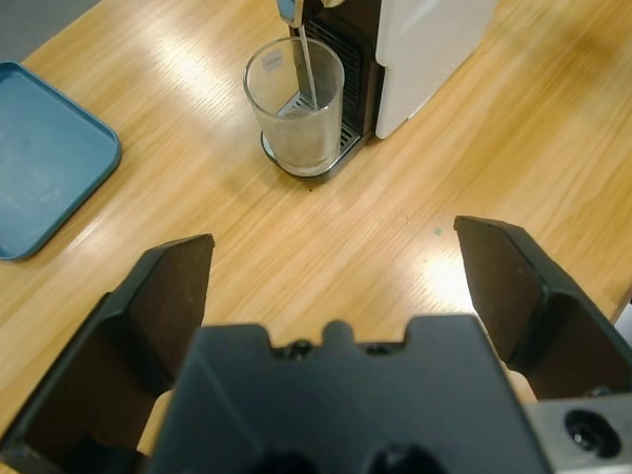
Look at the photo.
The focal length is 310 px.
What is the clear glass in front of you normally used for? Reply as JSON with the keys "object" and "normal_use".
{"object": "clear glass", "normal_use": "holding drinks"}
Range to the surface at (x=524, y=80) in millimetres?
352 millimetres from the camera.
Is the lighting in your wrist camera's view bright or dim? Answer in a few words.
Bright, with some glare
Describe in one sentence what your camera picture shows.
Your open dark gripper is above a wooden table, with a clear glass standing on the base of a black and white machine and a blue tray off to the left.
